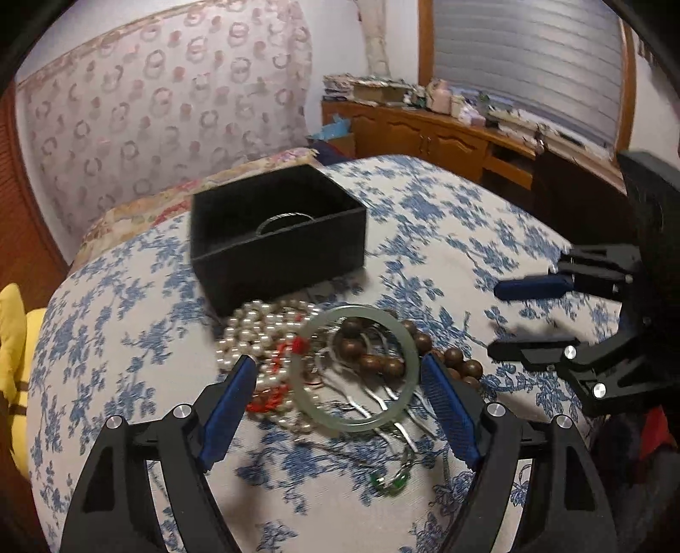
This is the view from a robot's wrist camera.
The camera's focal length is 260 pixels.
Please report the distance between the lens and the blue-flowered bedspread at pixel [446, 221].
Approximately 0.279 meters.

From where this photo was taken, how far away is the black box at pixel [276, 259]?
Roughly 0.174 meters from the viewpoint.

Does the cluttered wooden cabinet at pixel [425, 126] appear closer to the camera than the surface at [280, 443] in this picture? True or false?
false

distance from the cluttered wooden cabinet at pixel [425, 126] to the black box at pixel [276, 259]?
It comes to 1.515 meters.

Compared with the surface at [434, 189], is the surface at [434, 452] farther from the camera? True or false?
false

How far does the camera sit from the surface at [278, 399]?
The depth is 0.133 meters.

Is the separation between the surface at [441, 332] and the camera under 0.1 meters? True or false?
false

